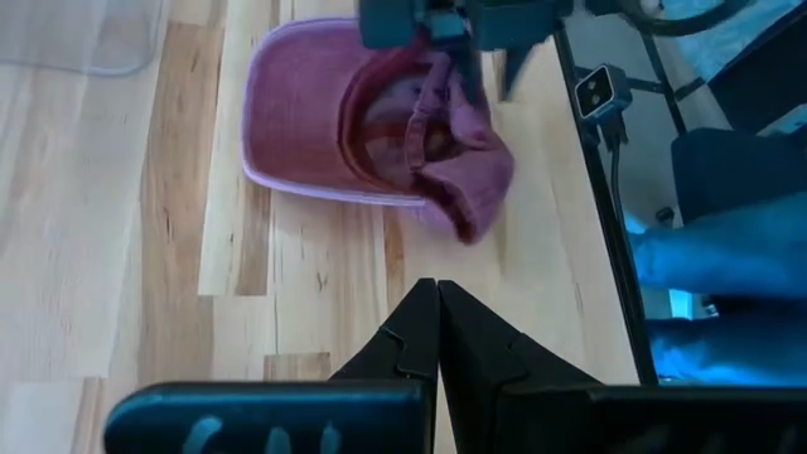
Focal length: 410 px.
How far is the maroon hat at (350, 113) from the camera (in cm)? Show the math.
Actual size: about 22.6 cm
Edges: (247, 85), (512, 159)
Size in the image = sqrt((512 - 247)^2 + (159 - 85)^2) = 275 px
Depth = focal length * actual size / size in the image = 410 * 22.6 / 275 = 33.7 cm
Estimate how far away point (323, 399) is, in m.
0.034
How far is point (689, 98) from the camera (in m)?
2.198
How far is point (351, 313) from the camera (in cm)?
30.8
